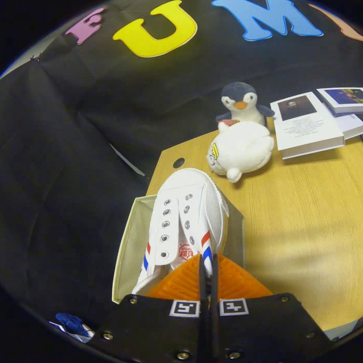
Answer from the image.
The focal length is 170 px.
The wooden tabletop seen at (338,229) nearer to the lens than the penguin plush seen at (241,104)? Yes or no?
Yes
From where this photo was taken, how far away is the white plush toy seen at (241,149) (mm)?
Roughly 385 mm
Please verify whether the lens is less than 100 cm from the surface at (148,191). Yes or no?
Yes
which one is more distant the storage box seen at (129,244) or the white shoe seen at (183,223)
The storage box
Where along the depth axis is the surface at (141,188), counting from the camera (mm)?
Roughly 1107 mm
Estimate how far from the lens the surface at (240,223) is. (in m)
Roughly 0.344 m
